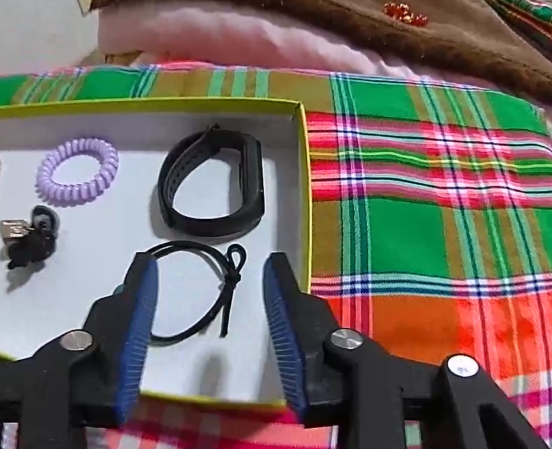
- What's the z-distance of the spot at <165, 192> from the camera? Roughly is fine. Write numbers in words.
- Nineteen centimetres
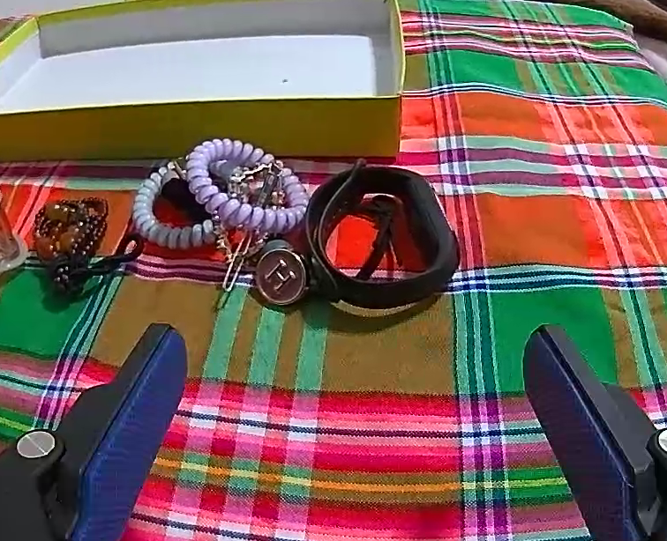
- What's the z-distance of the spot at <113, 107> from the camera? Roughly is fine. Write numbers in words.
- Twenty-four centimetres
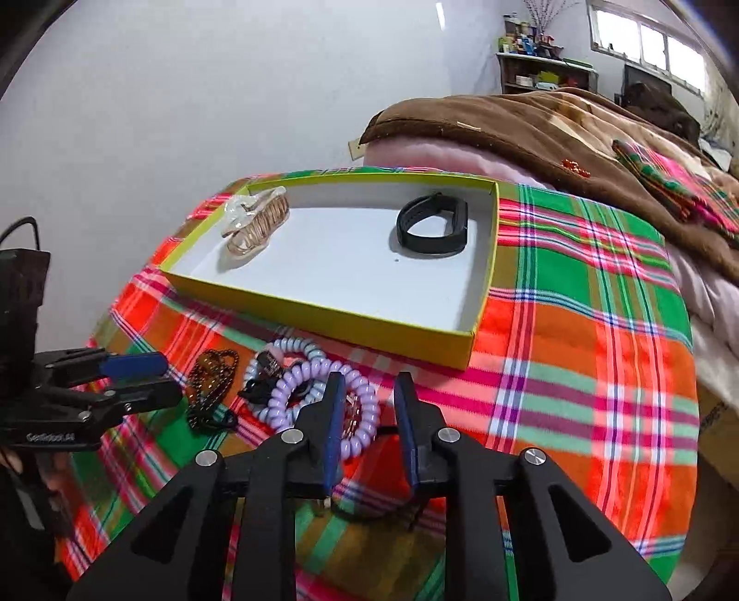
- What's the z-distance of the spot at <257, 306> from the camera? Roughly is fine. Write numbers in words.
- Eighteen centimetres
